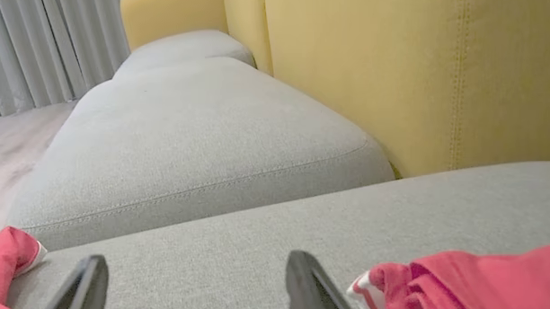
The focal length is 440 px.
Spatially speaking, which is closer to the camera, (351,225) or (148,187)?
(351,225)

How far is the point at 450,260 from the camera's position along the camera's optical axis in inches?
7.75

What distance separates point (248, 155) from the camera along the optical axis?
1.989 feet

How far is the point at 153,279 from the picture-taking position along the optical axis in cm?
29.0

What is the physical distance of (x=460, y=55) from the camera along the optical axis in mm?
548

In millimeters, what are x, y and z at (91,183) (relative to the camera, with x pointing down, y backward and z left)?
(37, -579, 251)

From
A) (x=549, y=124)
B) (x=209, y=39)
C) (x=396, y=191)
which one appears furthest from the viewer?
(x=209, y=39)

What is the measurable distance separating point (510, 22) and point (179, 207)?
40.9 centimetres

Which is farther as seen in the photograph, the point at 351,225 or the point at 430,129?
the point at 430,129

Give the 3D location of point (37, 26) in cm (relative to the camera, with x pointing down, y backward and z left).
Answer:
(-99.5, -330.8, 180.6)

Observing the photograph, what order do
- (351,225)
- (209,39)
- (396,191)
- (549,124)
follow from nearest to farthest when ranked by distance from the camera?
(351,225), (396,191), (549,124), (209,39)

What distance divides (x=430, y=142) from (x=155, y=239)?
38.4cm

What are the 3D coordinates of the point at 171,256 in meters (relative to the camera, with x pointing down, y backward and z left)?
(0.077, -0.325, 0.078)

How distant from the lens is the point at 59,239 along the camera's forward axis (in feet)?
1.71

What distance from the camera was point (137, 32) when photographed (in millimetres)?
2774

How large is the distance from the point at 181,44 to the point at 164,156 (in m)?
1.66

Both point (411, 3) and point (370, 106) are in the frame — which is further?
point (370, 106)

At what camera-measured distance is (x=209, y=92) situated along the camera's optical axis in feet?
3.05

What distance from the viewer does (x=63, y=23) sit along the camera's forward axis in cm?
335.2

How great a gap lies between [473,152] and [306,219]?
295 millimetres

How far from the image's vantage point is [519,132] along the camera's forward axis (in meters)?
0.56

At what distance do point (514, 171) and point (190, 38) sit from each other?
6.787 ft

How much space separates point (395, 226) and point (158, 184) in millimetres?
333
